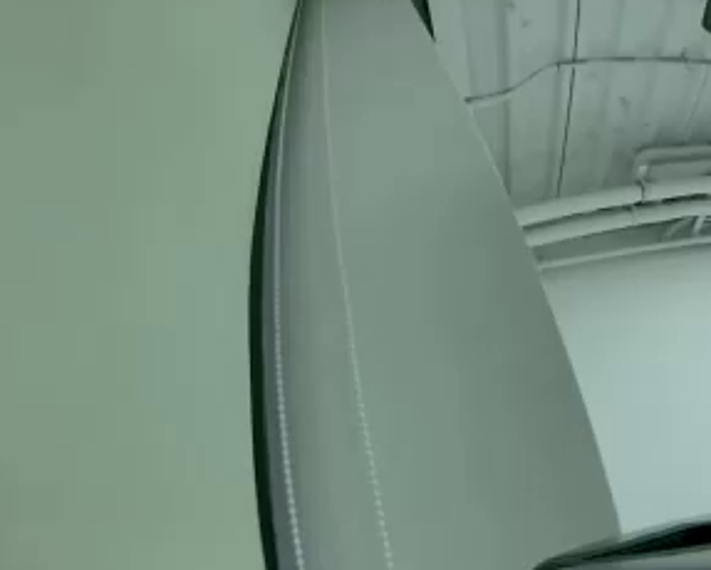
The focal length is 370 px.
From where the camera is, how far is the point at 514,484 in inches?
7.94

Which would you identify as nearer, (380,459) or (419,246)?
(380,459)

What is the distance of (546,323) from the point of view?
250 mm

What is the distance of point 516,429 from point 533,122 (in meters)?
1.997

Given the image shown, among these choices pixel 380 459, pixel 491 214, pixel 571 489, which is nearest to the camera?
pixel 571 489

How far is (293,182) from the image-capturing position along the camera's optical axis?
0.440m

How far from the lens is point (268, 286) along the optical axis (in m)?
0.364

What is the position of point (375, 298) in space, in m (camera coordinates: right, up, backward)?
(0.016, -0.011, -0.321)

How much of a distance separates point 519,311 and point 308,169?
0.290 meters

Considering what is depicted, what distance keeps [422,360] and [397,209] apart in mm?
159

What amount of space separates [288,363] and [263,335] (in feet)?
0.128

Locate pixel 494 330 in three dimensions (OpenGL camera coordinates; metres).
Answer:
(0.102, -0.031, -0.265)

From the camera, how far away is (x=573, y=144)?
1.881 metres

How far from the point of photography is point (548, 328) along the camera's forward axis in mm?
247

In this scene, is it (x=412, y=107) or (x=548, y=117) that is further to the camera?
(x=548, y=117)

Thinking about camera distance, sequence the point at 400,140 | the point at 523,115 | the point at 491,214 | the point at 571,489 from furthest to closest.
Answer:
the point at 523,115 > the point at 400,140 > the point at 491,214 > the point at 571,489

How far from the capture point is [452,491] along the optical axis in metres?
0.216

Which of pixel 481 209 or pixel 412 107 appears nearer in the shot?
pixel 481 209

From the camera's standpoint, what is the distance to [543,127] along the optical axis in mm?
1817

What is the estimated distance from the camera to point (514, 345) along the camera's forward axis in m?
0.252

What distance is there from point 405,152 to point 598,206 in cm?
180.4

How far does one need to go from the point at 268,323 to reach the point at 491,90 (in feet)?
5.841

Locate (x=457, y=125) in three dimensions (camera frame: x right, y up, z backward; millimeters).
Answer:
(103, 181, -413)
